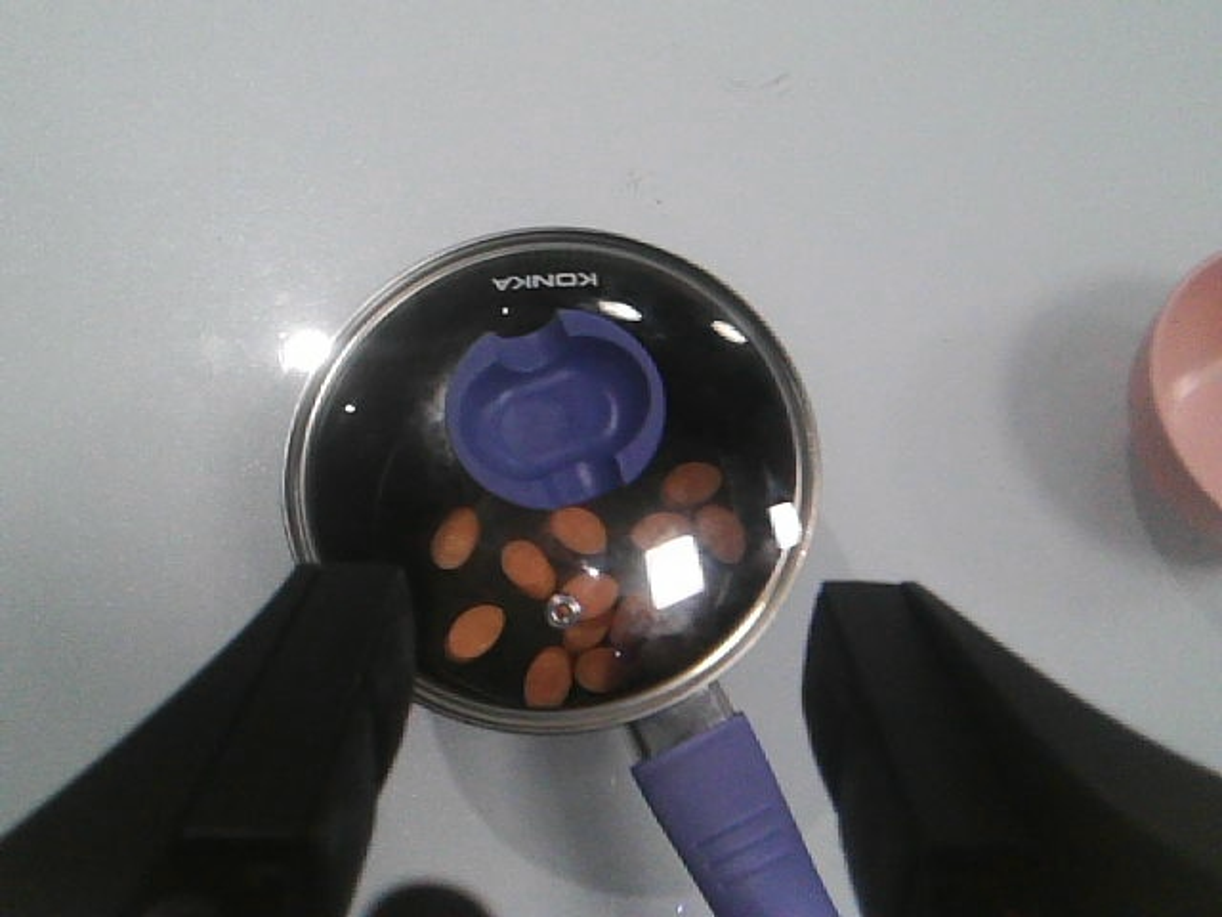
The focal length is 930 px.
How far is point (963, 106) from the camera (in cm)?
47.2
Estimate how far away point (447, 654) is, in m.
0.285
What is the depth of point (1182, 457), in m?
0.340
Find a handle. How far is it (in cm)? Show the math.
Position in the image: (736, 822)
Edge pixels: (674, 848), (783, 797)
Size in the image = sqrt((783 - 674)**2 + (848 - 797)**2) = 120 px
Real size ~ 3.5 cm
Depth = focal length * real size / size in the image = 930 * 3.5 / 120 = 27.1 cm
